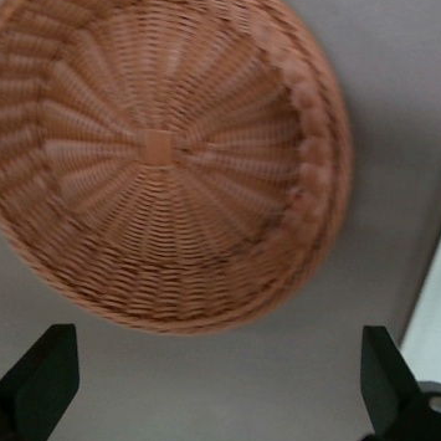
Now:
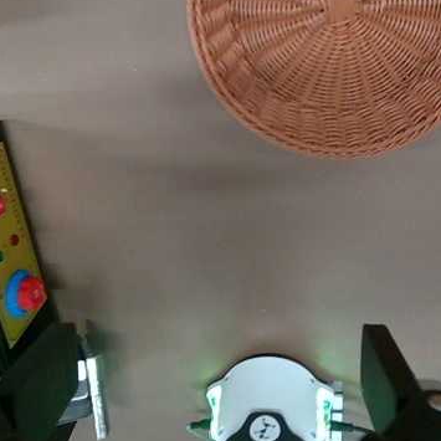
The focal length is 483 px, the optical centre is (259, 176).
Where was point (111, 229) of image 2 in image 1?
out of view
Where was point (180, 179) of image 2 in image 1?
out of view
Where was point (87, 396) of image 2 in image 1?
out of view
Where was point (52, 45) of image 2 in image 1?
out of view
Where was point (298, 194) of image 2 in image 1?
[91, 336]
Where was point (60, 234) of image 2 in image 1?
out of view
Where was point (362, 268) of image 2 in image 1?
out of view
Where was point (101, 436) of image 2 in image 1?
out of view
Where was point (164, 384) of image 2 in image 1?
out of view
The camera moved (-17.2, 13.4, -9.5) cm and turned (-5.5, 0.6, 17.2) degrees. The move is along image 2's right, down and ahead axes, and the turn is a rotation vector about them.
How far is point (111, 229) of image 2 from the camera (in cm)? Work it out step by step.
In image 1: out of view, so can't triangulate
Estimated depth ≈ 62.5 cm
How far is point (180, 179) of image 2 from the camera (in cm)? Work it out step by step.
In image 1: out of view, so can't triangulate
Estimated depth ≈ 58.7 cm
